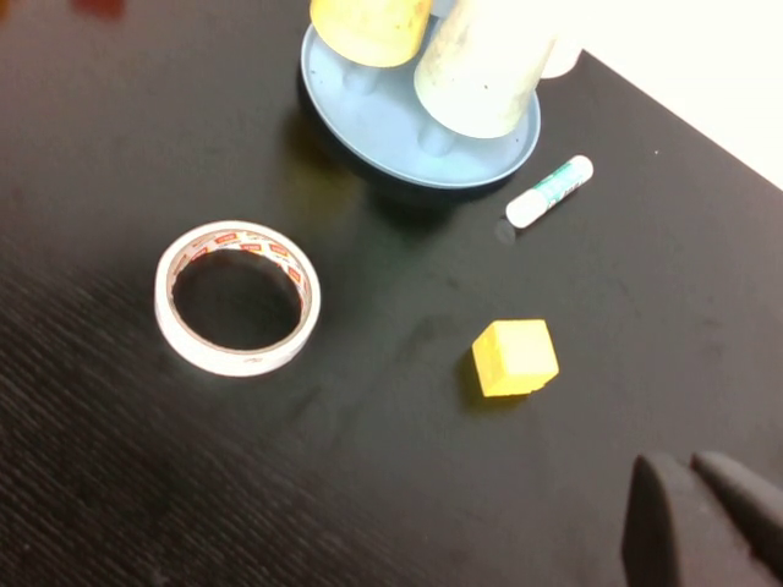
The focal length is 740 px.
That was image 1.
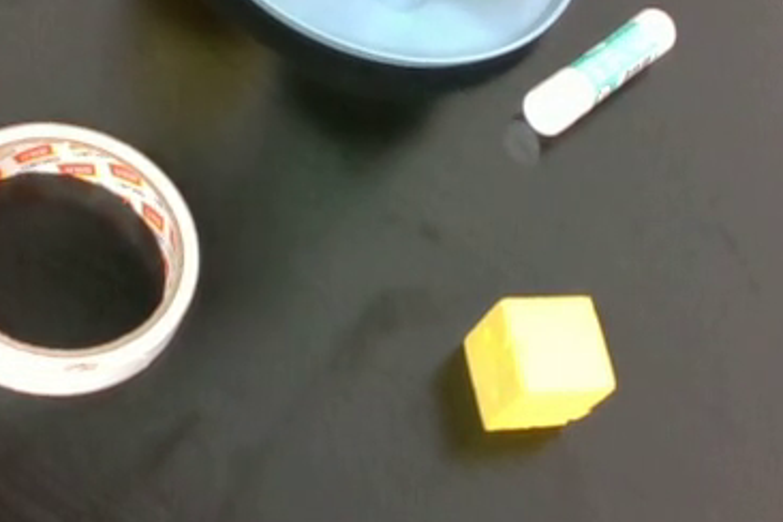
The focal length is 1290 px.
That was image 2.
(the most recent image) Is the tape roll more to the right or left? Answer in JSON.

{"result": "left"}

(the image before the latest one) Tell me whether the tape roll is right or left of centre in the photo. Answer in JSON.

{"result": "left"}

